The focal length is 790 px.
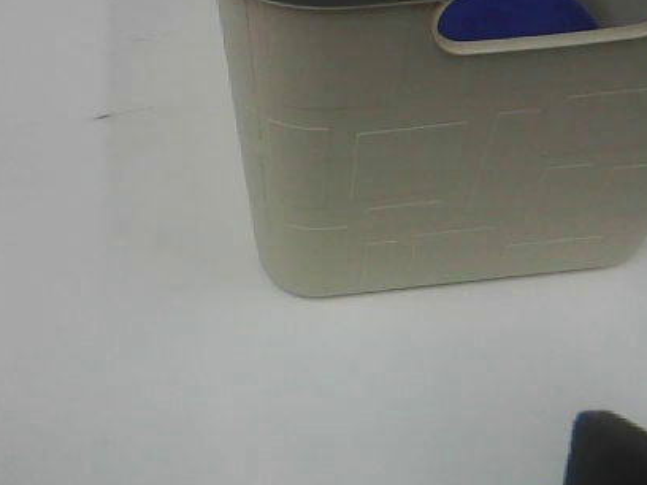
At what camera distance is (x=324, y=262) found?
40.0 centimetres

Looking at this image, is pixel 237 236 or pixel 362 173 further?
pixel 237 236

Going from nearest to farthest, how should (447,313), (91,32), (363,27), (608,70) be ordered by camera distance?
1. (363,27)
2. (608,70)
3. (447,313)
4. (91,32)

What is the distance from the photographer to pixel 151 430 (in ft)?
1.242

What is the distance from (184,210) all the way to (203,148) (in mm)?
55

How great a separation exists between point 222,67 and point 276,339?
0.780 ft

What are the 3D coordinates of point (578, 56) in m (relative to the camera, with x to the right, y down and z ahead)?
(0.093, -0.069, 0.307)

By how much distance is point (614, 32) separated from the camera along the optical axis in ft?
0.988

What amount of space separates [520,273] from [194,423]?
0.192 metres

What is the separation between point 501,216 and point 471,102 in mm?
86

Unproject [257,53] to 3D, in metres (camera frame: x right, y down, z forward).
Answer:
(-0.025, -0.071, 0.299)

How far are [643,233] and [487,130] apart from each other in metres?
0.138

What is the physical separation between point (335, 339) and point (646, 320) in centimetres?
16.2

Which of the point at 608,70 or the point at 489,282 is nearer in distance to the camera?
the point at 608,70

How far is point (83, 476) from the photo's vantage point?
36.2cm

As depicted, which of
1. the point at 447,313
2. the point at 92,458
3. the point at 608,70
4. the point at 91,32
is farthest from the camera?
the point at 91,32

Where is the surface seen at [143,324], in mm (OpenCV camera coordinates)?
(-97, 44, 420)

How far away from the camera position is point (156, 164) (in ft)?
1.644

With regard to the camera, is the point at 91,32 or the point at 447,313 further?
the point at 91,32

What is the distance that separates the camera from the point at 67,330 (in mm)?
415

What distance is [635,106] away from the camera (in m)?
0.338

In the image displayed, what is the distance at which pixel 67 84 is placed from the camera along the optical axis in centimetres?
55.2

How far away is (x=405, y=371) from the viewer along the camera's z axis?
1.329ft
